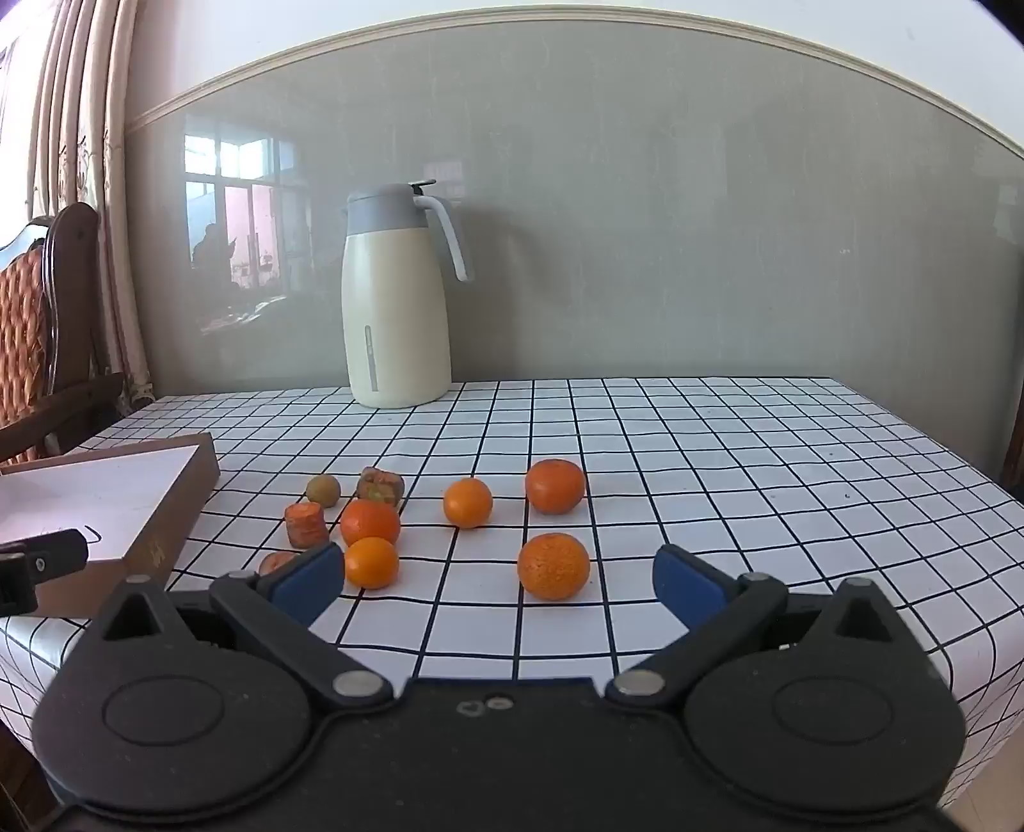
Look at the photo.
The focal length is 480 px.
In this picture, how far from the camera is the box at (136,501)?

Looks like 0.360 m.

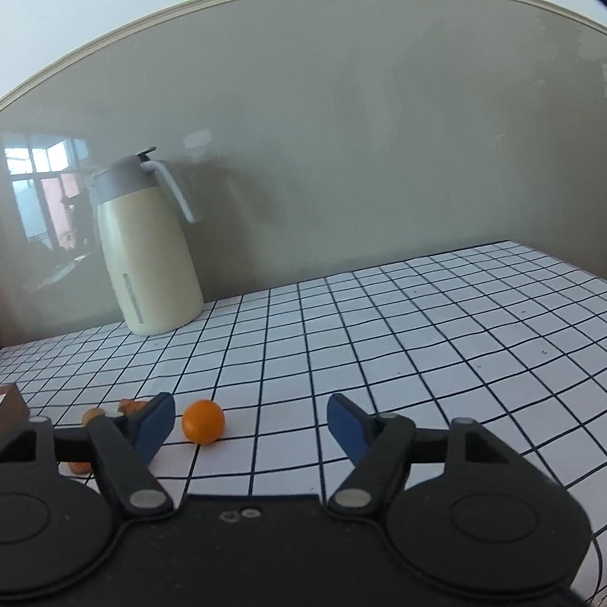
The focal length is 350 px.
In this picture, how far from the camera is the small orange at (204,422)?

Looks like 0.256 m.

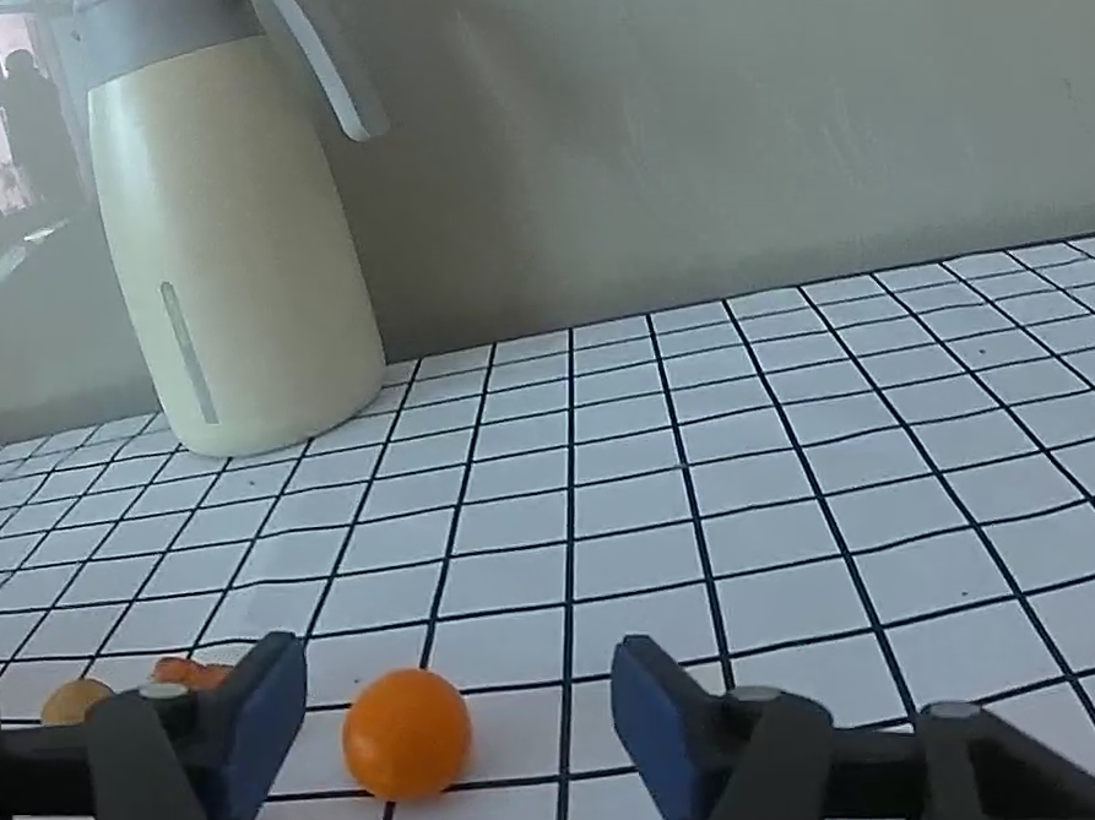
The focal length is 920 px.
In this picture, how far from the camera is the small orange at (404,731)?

Looks like 0.227 m.

